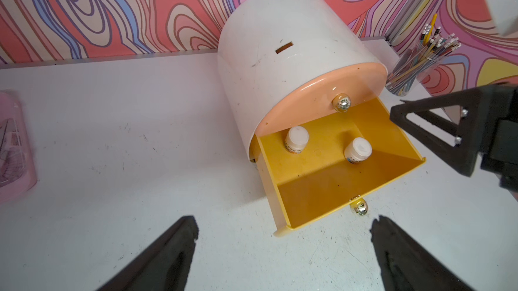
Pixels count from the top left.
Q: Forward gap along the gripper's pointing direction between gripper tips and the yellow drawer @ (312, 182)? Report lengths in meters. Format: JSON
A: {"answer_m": 0.163}
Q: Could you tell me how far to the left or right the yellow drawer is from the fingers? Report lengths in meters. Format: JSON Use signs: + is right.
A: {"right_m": 0.044}
